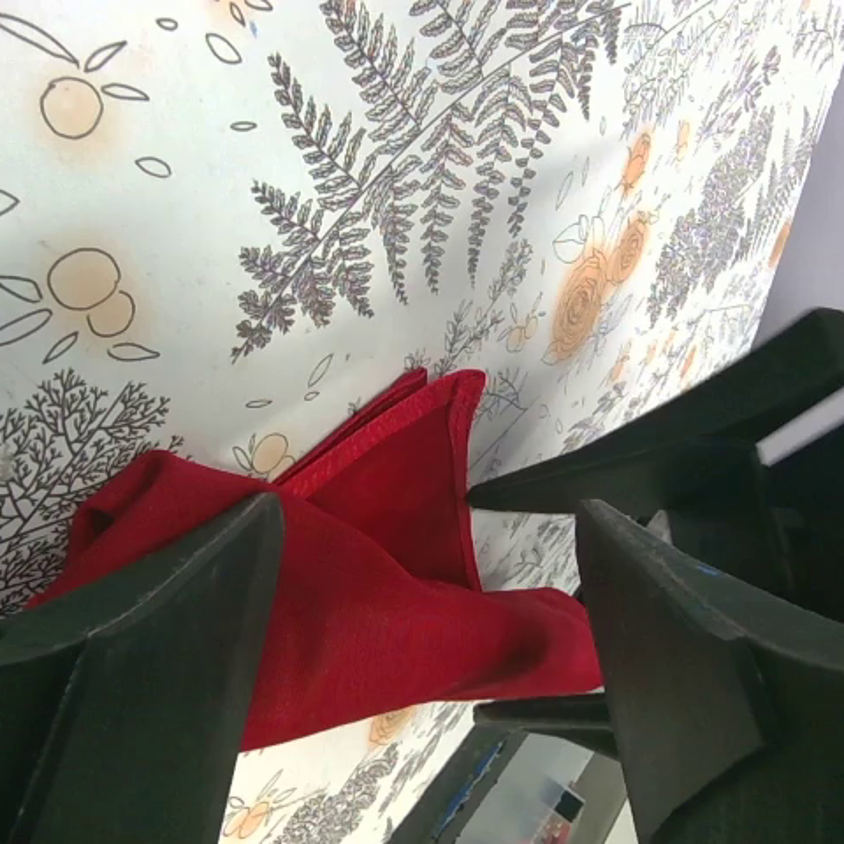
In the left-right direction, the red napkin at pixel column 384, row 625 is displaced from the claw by 1 cm left.
